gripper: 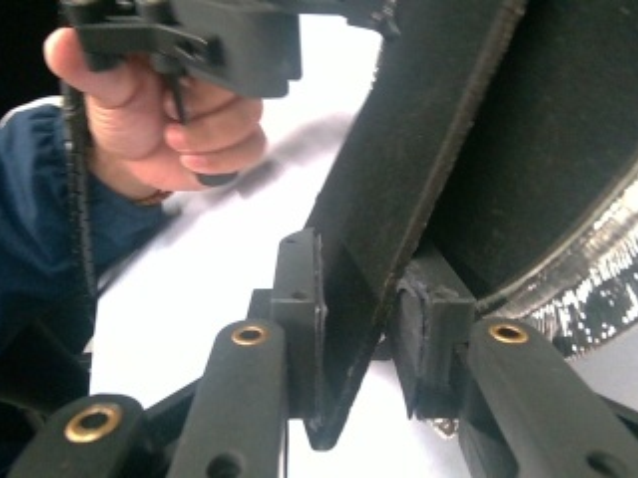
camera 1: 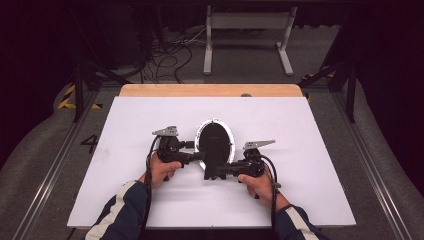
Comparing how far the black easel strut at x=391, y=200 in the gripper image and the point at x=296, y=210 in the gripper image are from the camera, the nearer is the black easel strut at x=391, y=200 in the gripper image.
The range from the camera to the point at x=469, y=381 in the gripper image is 7.0 centimeters.
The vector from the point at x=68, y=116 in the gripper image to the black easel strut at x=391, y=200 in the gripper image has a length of 21.0 centimeters.
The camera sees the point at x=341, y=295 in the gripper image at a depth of 9.6 centimeters.
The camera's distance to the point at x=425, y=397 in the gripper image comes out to 7.6 centimeters.
